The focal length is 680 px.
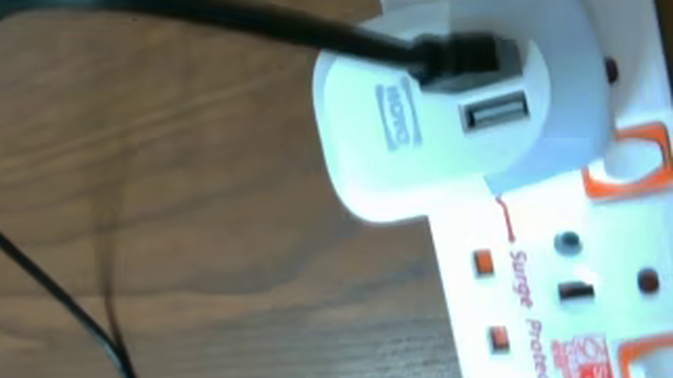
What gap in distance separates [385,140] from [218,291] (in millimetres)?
117

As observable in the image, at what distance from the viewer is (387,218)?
175 mm

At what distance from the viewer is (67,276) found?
28.7cm

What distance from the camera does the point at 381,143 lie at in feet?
0.556

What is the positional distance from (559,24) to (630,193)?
0.180ft

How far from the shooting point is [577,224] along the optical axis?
0.609 feet

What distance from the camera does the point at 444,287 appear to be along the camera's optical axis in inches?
8.81

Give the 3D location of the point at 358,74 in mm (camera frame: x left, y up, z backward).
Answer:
(-5, 28, -169)

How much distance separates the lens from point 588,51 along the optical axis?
6.03 inches

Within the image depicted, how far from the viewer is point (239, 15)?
97 mm

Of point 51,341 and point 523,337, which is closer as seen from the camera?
point 523,337

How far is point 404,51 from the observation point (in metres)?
0.114

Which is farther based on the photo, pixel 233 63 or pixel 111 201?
pixel 111 201

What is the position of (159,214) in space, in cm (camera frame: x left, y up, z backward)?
(7.0, -1.0, -26.4)

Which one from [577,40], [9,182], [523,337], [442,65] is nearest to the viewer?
[442,65]

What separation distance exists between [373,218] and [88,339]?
0.172 meters

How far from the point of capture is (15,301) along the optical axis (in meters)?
0.301

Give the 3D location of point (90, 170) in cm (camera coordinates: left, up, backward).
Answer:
(10.2, 0.8, -27.5)

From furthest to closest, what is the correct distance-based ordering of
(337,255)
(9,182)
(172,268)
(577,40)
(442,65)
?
1. (9,182)
2. (172,268)
3. (337,255)
4. (577,40)
5. (442,65)

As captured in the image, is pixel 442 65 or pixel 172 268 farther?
pixel 172 268

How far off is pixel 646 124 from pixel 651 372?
6.5 cm

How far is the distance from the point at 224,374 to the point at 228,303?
0.030 meters

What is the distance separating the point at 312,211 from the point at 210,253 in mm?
47
